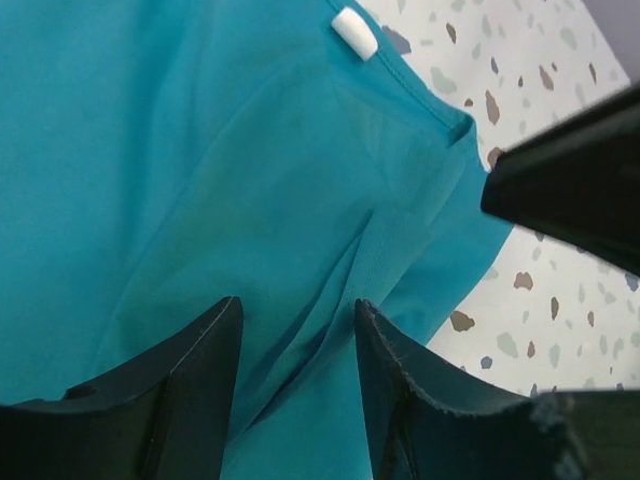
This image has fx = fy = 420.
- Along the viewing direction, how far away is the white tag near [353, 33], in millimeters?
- 208 millimeters.
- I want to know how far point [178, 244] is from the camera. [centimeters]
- 15.0 centimeters.
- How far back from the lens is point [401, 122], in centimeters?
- 22.0 centimeters.
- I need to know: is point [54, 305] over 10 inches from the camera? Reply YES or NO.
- NO.
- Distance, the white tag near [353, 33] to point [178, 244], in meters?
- 0.138 meters.
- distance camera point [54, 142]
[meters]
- 0.141 meters.
